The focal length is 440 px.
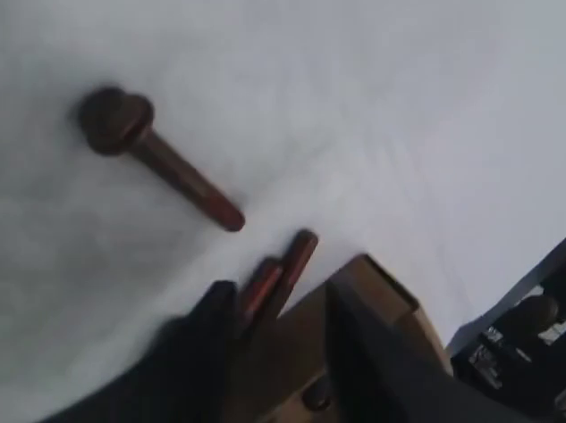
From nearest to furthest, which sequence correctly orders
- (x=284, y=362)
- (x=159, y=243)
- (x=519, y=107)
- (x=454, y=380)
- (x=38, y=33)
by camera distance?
1. (x=454, y=380)
2. (x=38, y=33)
3. (x=159, y=243)
4. (x=284, y=362)
5. (x=519, y=107)

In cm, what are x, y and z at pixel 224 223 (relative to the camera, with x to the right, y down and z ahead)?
(-2.2, 0.4, 16.4)

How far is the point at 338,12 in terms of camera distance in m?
0.150

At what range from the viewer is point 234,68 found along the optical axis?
0.141 metres

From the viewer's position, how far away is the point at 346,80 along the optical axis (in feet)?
0.556

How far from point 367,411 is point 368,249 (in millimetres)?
180

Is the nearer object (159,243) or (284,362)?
(159,243)

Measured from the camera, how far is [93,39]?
0.115m

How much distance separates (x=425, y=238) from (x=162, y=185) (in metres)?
0.186

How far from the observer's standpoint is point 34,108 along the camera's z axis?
118 millimetres

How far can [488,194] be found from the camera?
292 mm

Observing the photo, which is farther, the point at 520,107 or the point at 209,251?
the point at 520,107

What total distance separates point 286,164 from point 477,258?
0.232m

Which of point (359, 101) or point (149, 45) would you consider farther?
point (359, 101)

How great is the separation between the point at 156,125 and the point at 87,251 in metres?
0.052

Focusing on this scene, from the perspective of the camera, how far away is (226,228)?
0.168 meters

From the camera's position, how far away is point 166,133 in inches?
5.61

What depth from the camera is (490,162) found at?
26.8cm

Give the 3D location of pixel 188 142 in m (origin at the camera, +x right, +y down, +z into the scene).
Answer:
(-0.032, -0.024, 0.149)

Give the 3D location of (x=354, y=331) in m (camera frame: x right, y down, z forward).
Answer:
(0.014, 0.024, 0.090)

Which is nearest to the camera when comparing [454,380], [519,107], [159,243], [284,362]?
[454,380]

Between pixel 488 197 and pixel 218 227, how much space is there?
20.1 centimetres

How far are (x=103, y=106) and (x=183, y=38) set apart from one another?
30 millimetres
